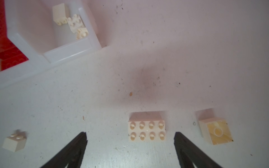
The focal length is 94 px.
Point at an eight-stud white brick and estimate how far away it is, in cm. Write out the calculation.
Position in the image: (146, 130)
Opposite edges: (128, 130), (165, 130)
Size in the image = 165 − 128 = 37 px
Actual size ≈ 6.3 cm
Depth = focal length × actual size ÷ size in the image = 94 × 6.3 ÷ 37 = 16.0 cm
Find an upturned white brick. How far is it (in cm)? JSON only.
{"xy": [215, 130], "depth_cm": 14.6}
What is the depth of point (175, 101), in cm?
18.1
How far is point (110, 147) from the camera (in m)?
0.182
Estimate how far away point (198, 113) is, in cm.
17.3
